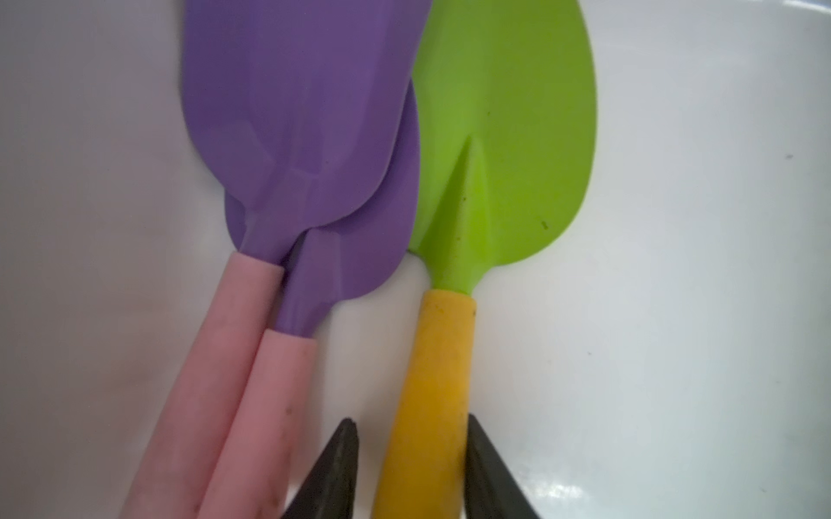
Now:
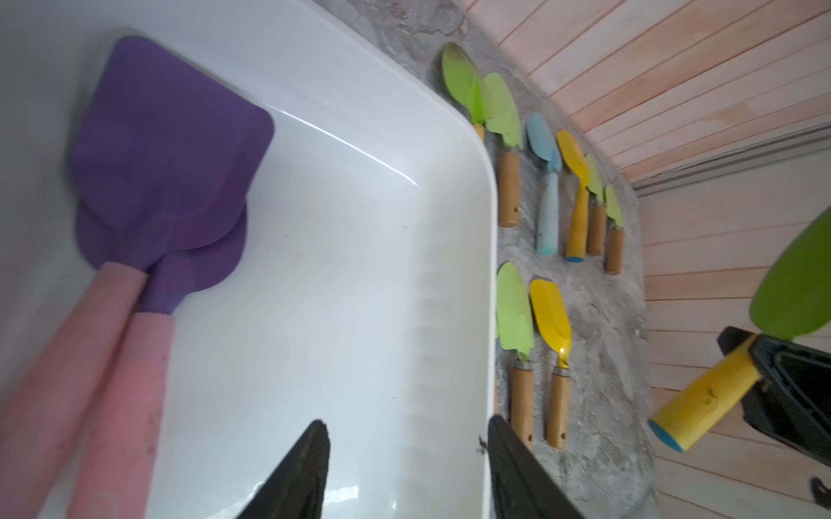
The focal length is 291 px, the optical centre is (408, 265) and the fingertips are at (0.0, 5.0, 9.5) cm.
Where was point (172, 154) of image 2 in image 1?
[296, 69]
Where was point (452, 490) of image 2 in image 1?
out of view
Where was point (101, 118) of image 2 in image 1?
[205, 46]
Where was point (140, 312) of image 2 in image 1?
[269, 329]
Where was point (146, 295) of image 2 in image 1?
[280, 301]
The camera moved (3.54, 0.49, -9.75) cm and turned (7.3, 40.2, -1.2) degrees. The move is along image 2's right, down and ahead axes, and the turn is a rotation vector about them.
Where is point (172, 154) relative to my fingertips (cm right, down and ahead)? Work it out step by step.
In image 1: (296, 69)
Lens distortion: small
With the camera's turn undone = (296, 69) rotated by (-7.3, -40.2, 1.2) degrees = (-61, -21)
Disparity in x = -61 - 172 = -233 px
Pixels from centre = -61 - 408 = -469 px
Depth = (focal length * move right - pixels from centre * move ahead) / disparity = (291 * 3.54 - (-469) * (-9.75)) / (-233) = (1030.14 - 4572.75) / (-233) = -3542.61 / (-233) = 15.2 cm
Right of the camera ≈ -12.3 cm
Down from the camera ≈ -5.5 cm
From the fingertips = (right, down, depth) - fingertips = (-12.3, -5.5, 15.2) - (0.0, 5.0, 9.5) = (-12.3, -10.5, 5.7) cm
If I closed now, would that point be between the fingertips? no
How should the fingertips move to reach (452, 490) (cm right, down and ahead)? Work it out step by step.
In image 1: out of view, so can't triangulate
Estimated depth ≈ 19.7 cm
Right of the camera ≈ 3.0 cm
Down from the camera ≈ 14.3 cm
From the fingertips = (right, down, depth) - fingertips = (3.0, 14.3, 19.7) - (0.0, 5.0, 9.5) = (3.0, 9.3, 10.2) cm
If I closed now, would that point be between the fingertips? no
